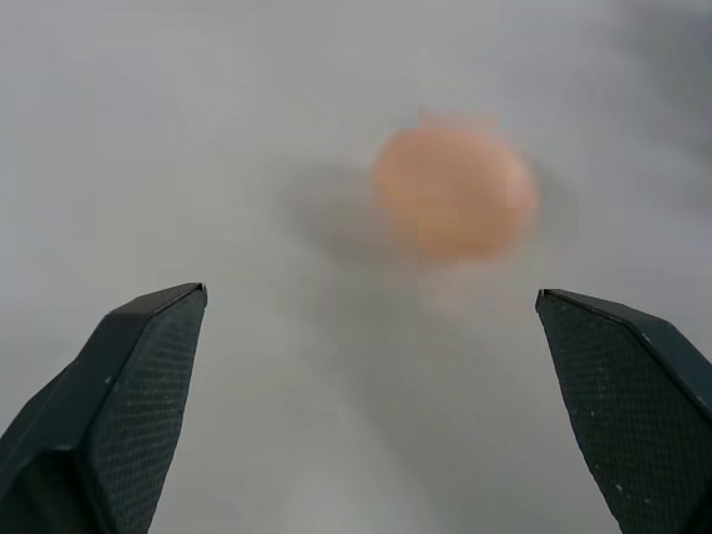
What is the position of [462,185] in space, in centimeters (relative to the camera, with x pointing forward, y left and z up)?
(14.5, -3.1, 2.4)

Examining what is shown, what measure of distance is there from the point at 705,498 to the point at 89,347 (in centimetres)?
8.0

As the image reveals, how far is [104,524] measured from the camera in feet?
0.196

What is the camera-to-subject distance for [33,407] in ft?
0.193

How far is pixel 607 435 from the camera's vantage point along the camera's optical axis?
0.078 metres

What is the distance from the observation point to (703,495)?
0.196 ft

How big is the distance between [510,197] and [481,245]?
16mm

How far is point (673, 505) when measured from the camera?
6.4 cm

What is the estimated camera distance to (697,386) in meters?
0.063

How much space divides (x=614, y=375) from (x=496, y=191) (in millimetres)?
79

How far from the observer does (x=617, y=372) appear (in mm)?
76

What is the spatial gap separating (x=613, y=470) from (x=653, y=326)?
0.023 meters

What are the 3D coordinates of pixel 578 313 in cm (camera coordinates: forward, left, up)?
(8.9, -3.9, -0.8)

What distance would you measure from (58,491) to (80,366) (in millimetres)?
15

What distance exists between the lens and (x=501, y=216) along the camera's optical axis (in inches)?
5.68

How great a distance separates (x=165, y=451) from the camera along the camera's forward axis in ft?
0.251

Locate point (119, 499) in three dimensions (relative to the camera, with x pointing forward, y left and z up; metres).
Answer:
(0.061, 0.030, -0.030)

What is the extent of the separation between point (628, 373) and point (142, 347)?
0.070 m
